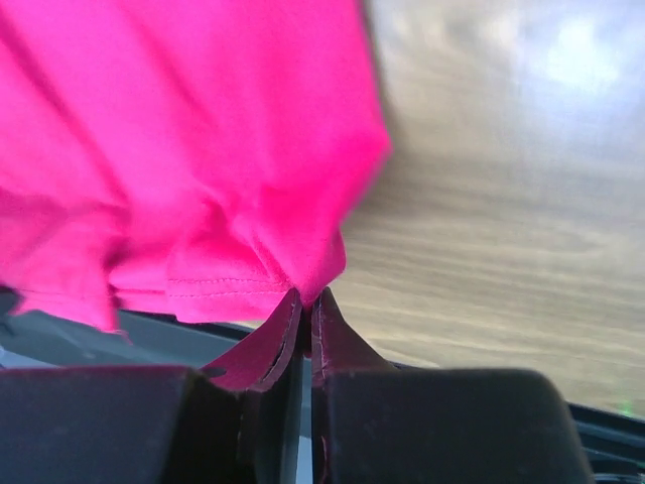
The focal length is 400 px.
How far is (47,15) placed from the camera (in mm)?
151

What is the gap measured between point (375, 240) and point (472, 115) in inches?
2.86

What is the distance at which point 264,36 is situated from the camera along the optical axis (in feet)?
0.442

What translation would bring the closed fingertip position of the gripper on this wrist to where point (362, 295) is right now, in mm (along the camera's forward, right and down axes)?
(71, 26, 9)

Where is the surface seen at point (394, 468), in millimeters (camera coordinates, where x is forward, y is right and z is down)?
(29, 5, 16)

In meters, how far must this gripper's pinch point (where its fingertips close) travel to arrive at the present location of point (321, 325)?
0.047

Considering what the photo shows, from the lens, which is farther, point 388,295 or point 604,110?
point 388,295

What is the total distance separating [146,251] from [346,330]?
14.7cm

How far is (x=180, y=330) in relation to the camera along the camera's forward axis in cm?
28.4

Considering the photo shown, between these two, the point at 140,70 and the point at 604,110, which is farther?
the point at 140,70

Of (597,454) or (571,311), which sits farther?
(597,454)

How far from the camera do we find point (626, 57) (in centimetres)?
12.0

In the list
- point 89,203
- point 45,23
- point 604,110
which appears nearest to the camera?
point 604,110

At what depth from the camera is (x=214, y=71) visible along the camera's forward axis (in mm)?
148

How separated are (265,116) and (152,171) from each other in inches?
2.68

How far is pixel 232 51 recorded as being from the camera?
14.1cm

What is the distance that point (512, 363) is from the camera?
0.226 meters

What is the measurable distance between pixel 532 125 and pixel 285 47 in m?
0.091

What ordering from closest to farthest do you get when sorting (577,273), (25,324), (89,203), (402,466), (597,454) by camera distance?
(402,466) < (577,273) < (89,203) < (597,454) < (25,324)

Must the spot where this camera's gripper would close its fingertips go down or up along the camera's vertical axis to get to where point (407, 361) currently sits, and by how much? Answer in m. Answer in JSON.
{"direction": "down", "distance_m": 0.054}

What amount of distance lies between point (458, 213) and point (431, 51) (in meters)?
0.067

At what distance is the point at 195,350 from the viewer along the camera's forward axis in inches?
11.73

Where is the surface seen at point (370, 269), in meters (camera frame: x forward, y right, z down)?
(0.206, 0.024, 0.013)

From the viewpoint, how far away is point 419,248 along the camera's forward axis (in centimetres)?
18.9

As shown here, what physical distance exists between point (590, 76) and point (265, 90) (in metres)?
0.109

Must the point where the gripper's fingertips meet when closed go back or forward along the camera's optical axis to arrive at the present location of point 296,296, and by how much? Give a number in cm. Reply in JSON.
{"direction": "back", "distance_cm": 1.9}

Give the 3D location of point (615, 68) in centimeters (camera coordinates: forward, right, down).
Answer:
(12.3, 9.1, -5.5)
